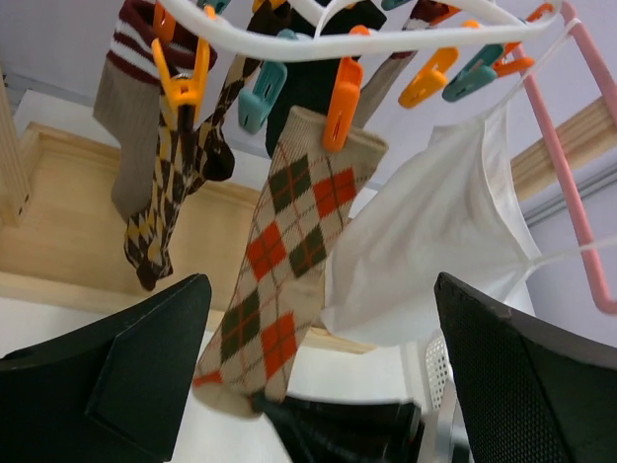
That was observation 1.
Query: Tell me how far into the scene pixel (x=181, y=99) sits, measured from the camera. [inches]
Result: 8.9 in
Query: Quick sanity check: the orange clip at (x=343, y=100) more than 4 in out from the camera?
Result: Yes
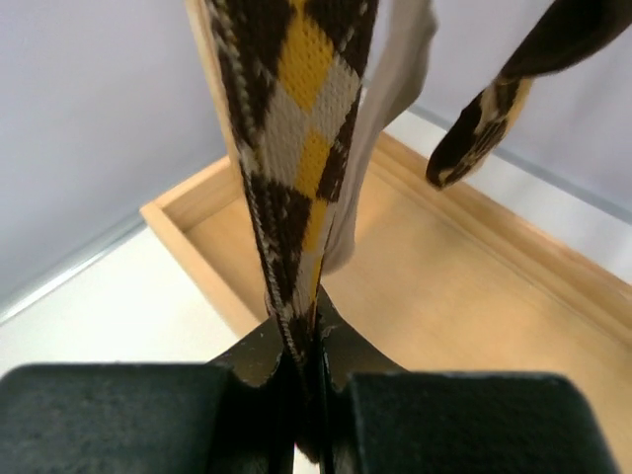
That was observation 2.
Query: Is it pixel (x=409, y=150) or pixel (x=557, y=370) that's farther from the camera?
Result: Pixel (x=409, y=150)
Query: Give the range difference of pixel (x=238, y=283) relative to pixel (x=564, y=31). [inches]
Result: 9.0 in
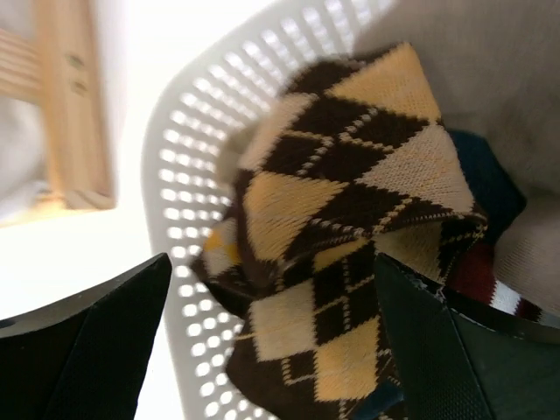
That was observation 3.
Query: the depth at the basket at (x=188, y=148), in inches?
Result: 8.3 in
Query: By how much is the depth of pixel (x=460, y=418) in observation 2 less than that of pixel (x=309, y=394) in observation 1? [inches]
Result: 22.0 in
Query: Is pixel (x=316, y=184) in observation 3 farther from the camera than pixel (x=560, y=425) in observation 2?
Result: Yes
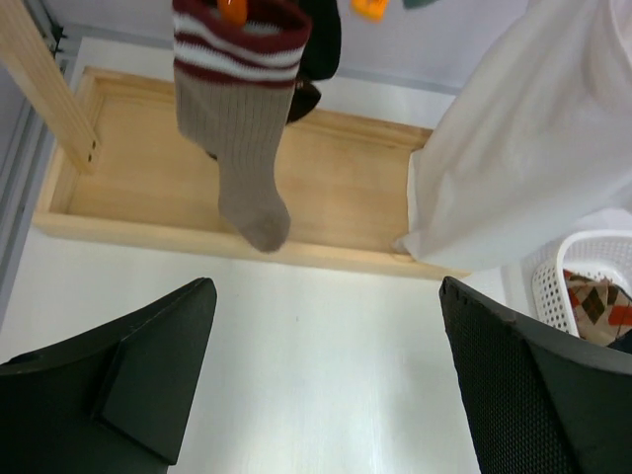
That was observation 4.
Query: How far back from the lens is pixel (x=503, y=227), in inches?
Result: 15.5 in
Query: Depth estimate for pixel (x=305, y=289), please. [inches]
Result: 21.2 in
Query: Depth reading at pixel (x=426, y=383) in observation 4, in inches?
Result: 20.8 in
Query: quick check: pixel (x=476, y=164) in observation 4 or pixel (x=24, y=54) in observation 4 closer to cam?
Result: Pixel (x=24, y=54) in observation 4
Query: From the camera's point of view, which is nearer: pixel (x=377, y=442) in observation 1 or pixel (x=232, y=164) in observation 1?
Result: Pixel (x=377, y=442) in observation 1
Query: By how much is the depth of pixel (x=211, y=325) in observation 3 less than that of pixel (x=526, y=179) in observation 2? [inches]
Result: 8.3 in
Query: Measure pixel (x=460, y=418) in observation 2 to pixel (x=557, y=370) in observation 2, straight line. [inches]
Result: 13.0 in
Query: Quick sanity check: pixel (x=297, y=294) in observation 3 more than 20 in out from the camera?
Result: No
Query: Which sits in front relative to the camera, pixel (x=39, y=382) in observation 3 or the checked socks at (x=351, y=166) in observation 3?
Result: Pixel (x=39, y=382) in observation 3
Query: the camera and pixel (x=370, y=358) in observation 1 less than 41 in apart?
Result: Yes
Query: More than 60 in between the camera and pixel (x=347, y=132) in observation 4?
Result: No
